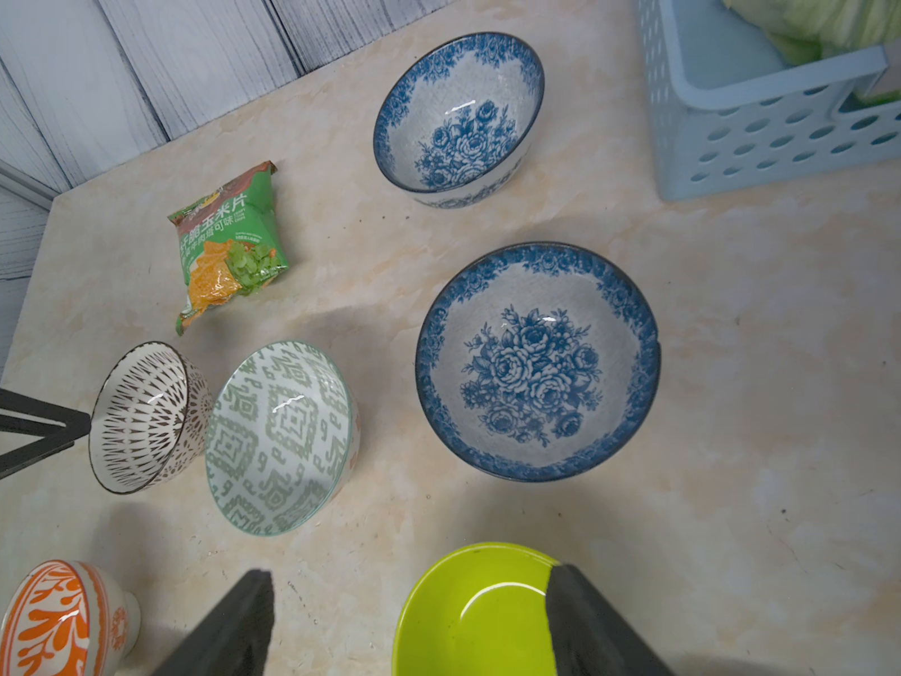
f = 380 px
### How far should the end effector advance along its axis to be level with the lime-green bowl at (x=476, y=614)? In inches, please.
2.6

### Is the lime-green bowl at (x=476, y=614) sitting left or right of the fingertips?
right

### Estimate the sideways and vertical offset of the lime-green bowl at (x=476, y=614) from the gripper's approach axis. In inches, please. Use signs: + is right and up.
1.5, -5.0

